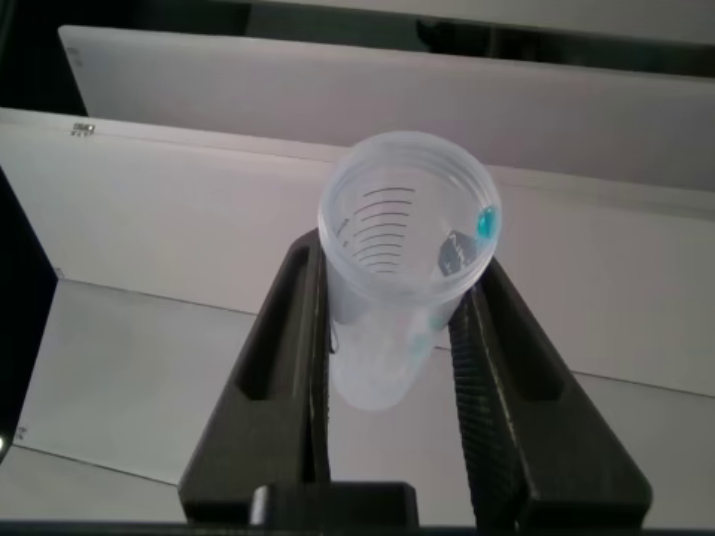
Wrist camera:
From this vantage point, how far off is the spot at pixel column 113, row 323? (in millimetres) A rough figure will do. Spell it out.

One thousand one hundred thirty-nine millimetres

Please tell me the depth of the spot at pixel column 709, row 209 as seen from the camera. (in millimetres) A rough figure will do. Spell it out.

Seven hundred forty-four millimetres

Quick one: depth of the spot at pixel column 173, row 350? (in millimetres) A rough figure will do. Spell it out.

One thousand one hundred thirteen millimetres

